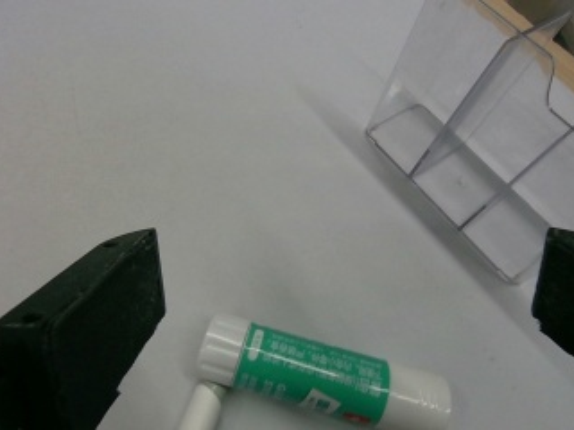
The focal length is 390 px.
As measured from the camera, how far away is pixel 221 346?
0.14m

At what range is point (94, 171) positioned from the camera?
199 mm

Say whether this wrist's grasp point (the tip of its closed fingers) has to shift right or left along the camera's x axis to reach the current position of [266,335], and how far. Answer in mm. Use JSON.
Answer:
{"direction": "left", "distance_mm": 23}

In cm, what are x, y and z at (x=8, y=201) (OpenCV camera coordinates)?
(-12.6, -0.6, 18.3)

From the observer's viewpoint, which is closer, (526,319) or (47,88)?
(526,319)

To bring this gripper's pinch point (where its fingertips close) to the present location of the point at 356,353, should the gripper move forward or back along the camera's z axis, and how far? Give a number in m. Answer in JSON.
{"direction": "forward", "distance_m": 0.040}

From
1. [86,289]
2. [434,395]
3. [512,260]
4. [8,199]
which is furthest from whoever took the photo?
[512,260]

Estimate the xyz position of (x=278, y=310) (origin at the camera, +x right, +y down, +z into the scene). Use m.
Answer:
(-0.003, 0.044, 0.178)

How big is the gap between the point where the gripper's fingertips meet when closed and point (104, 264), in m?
0.06

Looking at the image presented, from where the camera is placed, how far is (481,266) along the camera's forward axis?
0.21 meters

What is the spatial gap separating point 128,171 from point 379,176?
0.14 meters

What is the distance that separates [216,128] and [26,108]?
0.10 metres

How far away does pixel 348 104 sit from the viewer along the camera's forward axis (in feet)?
0.83

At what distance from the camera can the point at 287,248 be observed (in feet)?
0.64

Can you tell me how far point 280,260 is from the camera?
190 millimetres

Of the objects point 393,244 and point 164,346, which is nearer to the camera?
point 164,346

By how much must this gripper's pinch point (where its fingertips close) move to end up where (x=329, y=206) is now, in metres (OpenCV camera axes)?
(0.007, -0.011, 0.099)

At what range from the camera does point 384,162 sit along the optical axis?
0.23m

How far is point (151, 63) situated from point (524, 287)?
254mm

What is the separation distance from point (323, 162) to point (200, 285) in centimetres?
10.0

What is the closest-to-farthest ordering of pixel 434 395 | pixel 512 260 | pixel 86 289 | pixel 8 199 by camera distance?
1. pixel 86 289
2. pixel 434 395
3. pixel 8 199
4. pixel 512 260

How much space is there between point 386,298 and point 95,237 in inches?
5.47

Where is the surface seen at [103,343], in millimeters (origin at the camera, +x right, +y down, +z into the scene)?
(-32, 23, 71)

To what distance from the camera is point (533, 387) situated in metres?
0.18

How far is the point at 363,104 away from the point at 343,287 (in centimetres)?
13.0

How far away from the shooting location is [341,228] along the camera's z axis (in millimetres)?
205

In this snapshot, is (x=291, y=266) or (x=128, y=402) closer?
(x=128, y=402)
